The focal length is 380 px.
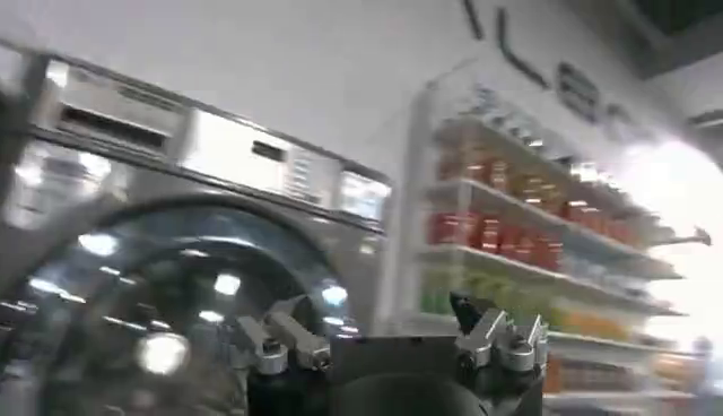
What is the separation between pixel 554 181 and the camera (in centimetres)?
224.8

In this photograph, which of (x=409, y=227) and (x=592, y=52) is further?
(x=592, y=52)

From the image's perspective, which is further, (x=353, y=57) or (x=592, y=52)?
(x=592, y=52)

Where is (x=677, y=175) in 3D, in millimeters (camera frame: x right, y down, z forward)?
(3582, -456, 4256)

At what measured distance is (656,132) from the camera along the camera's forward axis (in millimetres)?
4108

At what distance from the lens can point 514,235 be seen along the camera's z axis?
2.034 meters

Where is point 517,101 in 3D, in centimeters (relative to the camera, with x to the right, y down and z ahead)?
(109.1, -81.8, 267.2)

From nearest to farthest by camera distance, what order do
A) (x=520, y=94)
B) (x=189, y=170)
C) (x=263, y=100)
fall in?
(x=189, y=170)
(x=263, y=100)
(x=520, y=94)

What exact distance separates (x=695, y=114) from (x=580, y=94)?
256.6 centimetres

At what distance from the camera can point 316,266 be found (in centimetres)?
66.1

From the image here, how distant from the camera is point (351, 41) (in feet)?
6.247

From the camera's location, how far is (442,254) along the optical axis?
1748mm

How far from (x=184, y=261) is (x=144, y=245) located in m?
0.062

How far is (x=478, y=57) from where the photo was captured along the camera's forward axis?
2487 millimetres

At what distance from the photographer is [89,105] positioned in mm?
562

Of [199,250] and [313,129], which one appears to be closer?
[199,250]

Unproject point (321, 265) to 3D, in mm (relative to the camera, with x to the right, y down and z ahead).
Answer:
(-79, 88, 667)

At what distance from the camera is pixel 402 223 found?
6.274 feet

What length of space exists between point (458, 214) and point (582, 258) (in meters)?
1.414

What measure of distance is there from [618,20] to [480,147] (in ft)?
11.213

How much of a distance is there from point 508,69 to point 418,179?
1.350 m

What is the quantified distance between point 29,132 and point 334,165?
464 mm

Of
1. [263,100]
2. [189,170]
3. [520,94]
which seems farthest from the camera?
[520,94]
